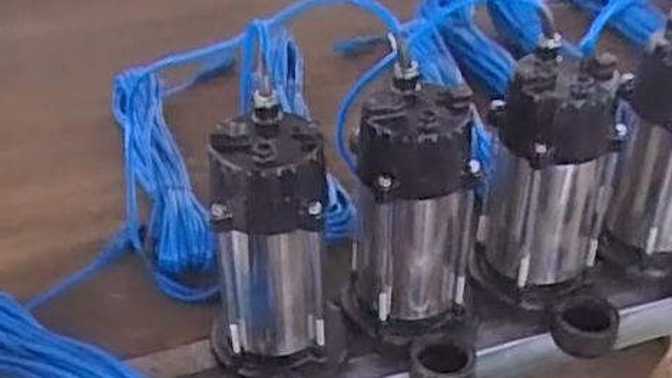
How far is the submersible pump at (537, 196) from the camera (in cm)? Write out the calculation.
Endpoints: (557, 34), (555, 343)
True size ≈ 26.8 cm
Apparent size = √((557 − 555)² + (343 − 34)²) = 309 px
Focal length ≈ 900 px
Depth = focal length × true size / apparent size = 900 × 26.8 / 309 = 78.1 cm
